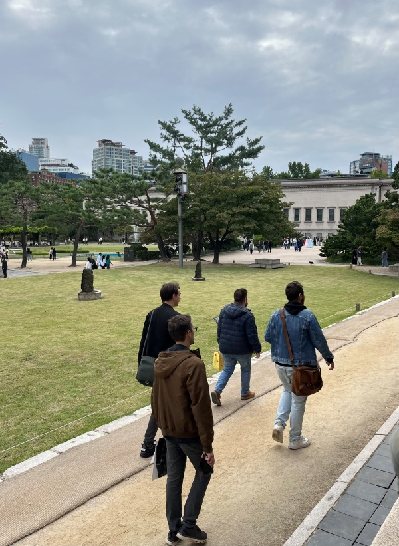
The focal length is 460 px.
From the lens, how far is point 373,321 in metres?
13.8

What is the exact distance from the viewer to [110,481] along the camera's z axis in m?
4.96

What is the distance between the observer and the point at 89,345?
11.3m

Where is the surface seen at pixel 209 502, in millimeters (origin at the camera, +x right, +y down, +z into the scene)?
(102, 2275, 4531)

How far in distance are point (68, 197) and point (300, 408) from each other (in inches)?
1347

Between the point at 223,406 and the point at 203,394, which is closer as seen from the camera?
the point at 203,394

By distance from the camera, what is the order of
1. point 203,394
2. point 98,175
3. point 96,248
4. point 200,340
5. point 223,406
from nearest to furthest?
point 203,394, point 223,406, point 200,340, point 98,175, point 96,248

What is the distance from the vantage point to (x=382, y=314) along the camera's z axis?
15023mm

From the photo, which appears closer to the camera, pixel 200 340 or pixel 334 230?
pixel 200 340

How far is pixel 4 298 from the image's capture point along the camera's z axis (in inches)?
776

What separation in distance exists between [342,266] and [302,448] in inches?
1279

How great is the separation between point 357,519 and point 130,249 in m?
41.3

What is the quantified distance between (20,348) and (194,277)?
15581mm

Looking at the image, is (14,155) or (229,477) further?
(14,155)

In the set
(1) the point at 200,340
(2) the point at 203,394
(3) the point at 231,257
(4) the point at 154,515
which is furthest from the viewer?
(3) the point at 231,257

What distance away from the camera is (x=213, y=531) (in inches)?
160

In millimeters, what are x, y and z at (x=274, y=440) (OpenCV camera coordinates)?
(957, 2145, 5848)

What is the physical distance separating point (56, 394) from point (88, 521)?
388 cm

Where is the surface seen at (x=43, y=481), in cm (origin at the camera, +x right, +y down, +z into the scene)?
(-172, 229, 503)

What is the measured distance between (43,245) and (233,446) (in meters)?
70.0

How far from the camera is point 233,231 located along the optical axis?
118 feet

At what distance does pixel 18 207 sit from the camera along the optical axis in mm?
36219

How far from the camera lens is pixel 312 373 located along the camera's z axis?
524 centimetres
